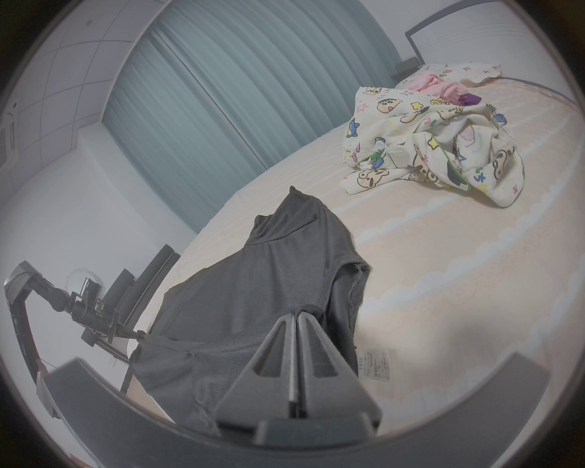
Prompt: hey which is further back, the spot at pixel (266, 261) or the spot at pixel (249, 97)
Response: the spot at pixel (249, 97)

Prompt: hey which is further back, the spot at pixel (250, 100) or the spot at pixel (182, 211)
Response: the spot at pixel (182, 211)

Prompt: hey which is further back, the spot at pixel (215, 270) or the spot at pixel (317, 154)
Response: the spot at pixel (317, 154)

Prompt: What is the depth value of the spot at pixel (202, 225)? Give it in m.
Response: 2.246m

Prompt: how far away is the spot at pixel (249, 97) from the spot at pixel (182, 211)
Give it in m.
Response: 1.854m

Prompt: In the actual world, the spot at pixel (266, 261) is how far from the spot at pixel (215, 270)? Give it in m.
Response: 0.171m

